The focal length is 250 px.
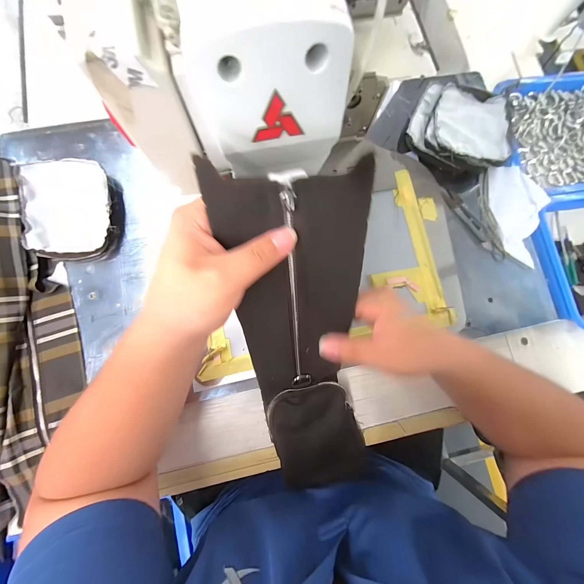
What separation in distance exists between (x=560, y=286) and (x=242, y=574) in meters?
0.554

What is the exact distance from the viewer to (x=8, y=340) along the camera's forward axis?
0.321 metres

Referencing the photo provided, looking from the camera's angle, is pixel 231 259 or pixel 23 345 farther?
pixel 23 345

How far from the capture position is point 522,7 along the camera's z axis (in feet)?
1.609

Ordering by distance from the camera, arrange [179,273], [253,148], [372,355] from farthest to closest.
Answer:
[372,355] → [253,148] → [179,273]

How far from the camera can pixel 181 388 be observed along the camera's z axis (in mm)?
256

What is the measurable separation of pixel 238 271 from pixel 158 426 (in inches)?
8.47

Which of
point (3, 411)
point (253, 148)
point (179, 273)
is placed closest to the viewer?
point (179, 273)

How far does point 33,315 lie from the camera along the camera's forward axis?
0.340m

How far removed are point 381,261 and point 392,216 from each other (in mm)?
72

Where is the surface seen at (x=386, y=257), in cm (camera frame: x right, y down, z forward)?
(15.1, -5.6, 39.5)

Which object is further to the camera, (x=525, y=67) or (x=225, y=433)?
(x=525, y=67)

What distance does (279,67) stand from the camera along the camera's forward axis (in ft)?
0.470

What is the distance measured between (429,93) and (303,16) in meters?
0.410

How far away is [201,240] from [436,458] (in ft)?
1.839

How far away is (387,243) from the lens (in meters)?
0.393

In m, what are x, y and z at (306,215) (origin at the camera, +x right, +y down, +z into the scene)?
(0.011, -0.057, 0.184)

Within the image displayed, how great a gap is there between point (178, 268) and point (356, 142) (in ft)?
1.112

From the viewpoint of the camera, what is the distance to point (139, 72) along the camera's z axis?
0.438 ft

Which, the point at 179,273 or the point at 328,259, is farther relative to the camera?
the point at 328,259

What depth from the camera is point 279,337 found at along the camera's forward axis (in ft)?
0.917

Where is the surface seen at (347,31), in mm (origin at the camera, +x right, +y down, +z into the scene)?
(30, -140, 133)

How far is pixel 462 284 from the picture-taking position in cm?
38.1
